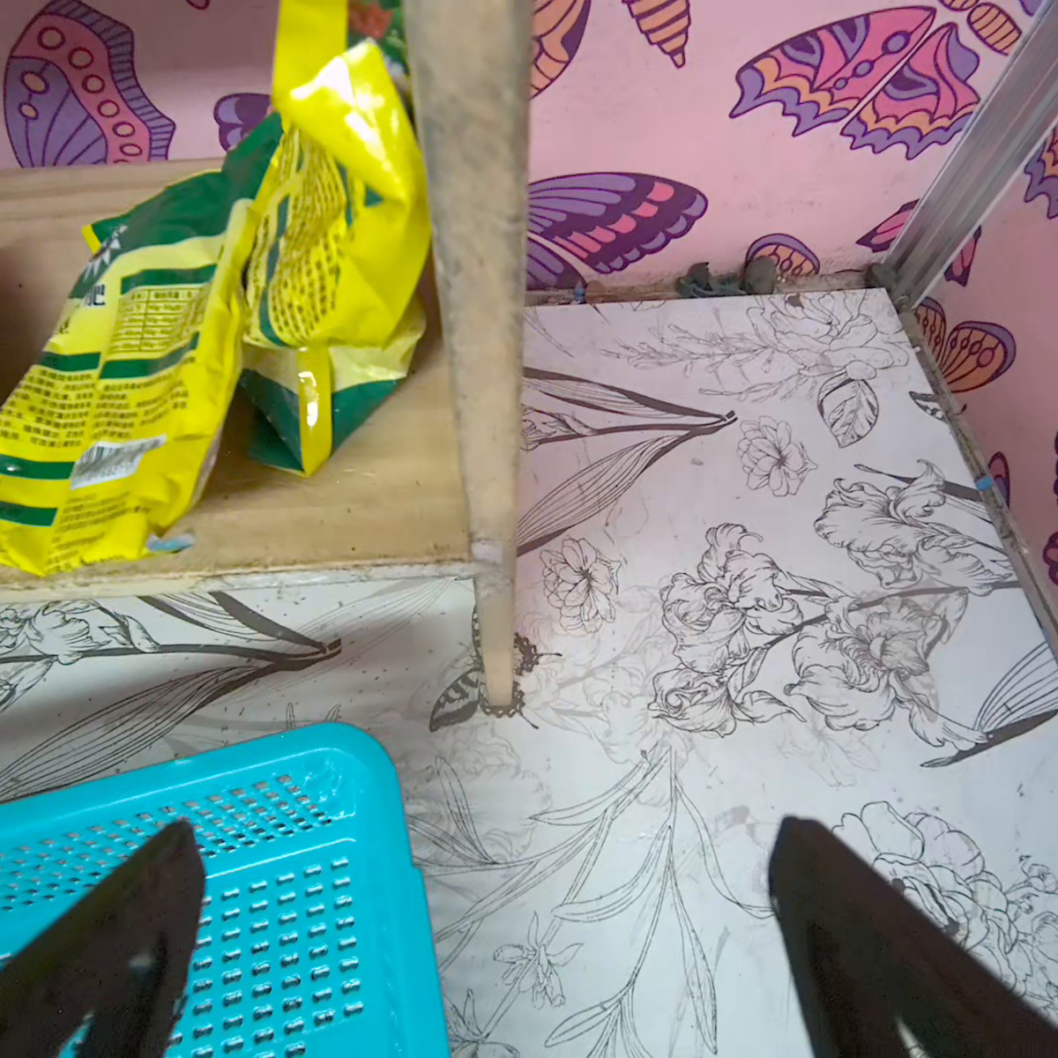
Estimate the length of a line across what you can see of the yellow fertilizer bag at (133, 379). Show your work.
Physical size ≈ 12.0 cm
Edge pixels: (10, 564), (252, 203)
Apparent size = √((252 - 10)² + (564 - 203)²) = 435 px
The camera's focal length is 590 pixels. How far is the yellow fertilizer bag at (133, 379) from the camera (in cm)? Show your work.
Depth = focal length · physical size / apparent size = 590 · 12.0 / 435 = 16.3 cm
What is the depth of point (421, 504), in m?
0.192
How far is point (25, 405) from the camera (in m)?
0.184
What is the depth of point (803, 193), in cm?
48.9
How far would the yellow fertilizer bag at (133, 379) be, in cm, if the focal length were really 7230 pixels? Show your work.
Depth = focal length · physical size / apparent size = 7230 · 12.0 / 435 = 199.4 cm
